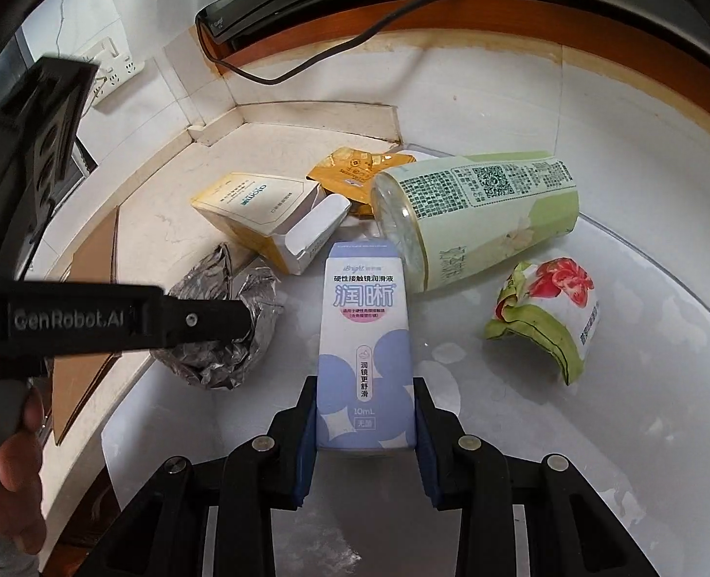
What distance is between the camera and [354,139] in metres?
0.298

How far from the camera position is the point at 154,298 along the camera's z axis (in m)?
0.076

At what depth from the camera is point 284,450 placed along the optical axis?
2.86 inches

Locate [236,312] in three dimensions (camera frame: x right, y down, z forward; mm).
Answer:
(-49, 9, 118)

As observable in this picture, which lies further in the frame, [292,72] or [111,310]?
[292,72]

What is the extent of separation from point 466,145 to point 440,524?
251 millimetres

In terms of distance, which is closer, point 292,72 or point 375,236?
point 375,236

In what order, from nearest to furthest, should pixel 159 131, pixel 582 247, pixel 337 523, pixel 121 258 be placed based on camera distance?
1. pixel 337 523
2. pixel 582 247
3. pixel 121 258
4. pixel 159 131

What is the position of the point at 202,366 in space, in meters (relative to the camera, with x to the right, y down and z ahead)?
(-0.063, 0.031, 0.110)

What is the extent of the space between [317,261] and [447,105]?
15.7 centimetres

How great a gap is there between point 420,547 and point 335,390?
0.081 meters

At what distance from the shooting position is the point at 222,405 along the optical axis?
0.157 metres

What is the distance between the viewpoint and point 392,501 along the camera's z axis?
0.106 metres

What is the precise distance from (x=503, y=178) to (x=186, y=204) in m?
0.368

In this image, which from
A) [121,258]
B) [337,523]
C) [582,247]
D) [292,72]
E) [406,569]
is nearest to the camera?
[406,569]

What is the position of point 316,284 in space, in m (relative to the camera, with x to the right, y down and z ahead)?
(-0.024, -0.003, 0.190)

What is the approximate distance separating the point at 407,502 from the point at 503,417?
5.7cm

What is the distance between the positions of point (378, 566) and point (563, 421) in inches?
4.15

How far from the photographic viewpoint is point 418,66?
0.607 feet

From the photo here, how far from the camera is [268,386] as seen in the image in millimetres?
156

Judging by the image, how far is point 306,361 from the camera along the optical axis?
16.0cm

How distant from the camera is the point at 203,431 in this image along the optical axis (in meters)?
0.149

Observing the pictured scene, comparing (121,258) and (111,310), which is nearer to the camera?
(111,310)
